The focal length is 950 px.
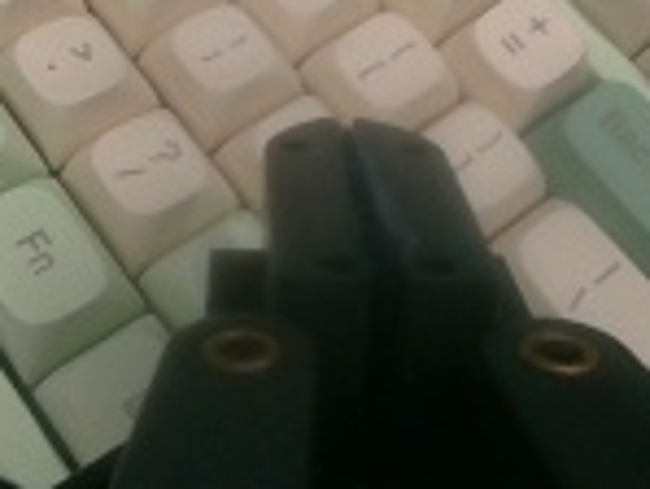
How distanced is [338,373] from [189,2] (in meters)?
0.074

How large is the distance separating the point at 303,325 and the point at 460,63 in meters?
0.073

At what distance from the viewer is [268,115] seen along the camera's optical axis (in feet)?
0.428

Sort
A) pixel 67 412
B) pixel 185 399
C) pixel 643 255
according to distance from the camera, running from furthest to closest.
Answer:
pixel 643 255 → pixel 67 412 → pixel 185 399

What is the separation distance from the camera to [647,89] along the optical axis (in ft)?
0.478

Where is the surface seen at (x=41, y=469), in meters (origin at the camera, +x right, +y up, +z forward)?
(-0.034, -0.026, 0.112)

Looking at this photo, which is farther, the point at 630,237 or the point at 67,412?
the point at 630,237

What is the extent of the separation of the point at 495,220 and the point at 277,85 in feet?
0.116

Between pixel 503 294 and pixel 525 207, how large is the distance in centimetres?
5.4

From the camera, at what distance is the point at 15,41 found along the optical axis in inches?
4.99

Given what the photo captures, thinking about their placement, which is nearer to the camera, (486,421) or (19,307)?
(486,421)

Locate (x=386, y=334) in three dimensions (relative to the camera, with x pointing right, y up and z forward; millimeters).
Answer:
(5, -7, 80)

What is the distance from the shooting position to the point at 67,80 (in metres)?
0.124

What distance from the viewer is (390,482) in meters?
0.082

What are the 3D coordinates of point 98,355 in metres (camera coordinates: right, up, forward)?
(-0.027, -0.013, 0.112)

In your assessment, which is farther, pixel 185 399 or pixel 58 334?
pixel 58 334

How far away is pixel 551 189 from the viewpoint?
136 millimetres

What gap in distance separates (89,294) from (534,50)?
0.073 meters

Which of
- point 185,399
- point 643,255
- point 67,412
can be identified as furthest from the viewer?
point 643,255

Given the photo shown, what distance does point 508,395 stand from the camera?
0.229ft

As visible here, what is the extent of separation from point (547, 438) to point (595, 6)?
10.2 centimetres

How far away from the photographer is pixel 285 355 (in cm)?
7.2

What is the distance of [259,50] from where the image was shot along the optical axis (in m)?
0.133
